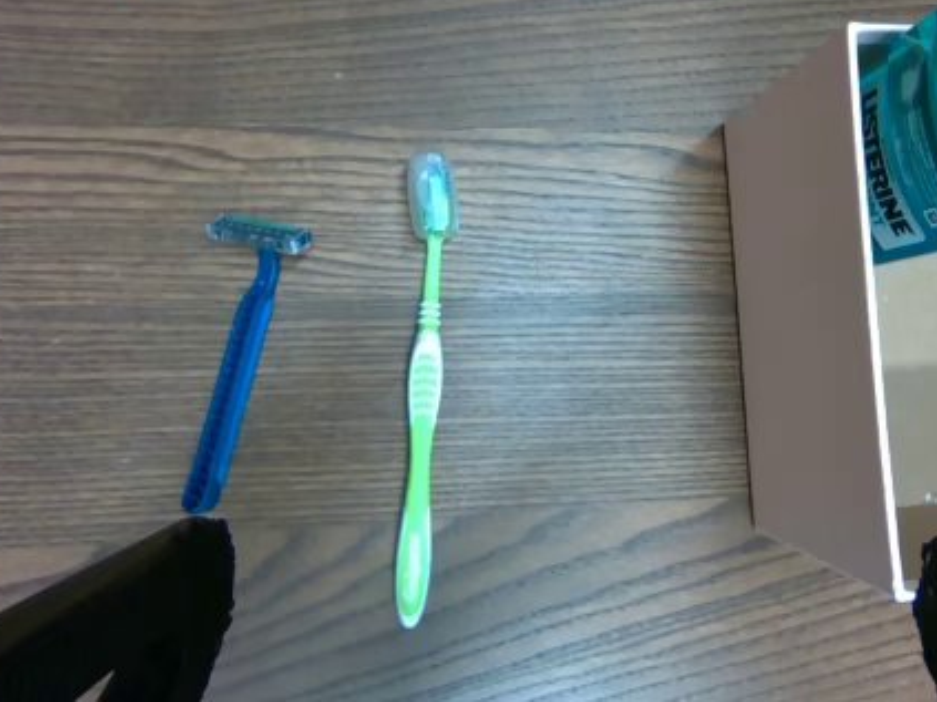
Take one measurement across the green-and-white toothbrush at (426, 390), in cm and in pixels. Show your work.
Actual span: about 18.3 cm
Endpoints: (419, 619), (434, 154)
Apparent span = sqrt((434 - 419)^2 + (619 - 154)^2) = 465 px
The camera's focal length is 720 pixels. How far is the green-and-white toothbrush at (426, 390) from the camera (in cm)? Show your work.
Distance from the camera = focal length * actual span / apparent span = 720 * 18.3 / 465 = 28.3 cm
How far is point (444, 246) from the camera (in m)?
0.302
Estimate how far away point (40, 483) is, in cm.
26.5
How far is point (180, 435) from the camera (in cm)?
27.5
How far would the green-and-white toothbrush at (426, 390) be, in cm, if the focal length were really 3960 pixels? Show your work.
Distance from the camera = focal length * actual span / apparent span = 3960 * 18.3 / 465 = 155.8 cm
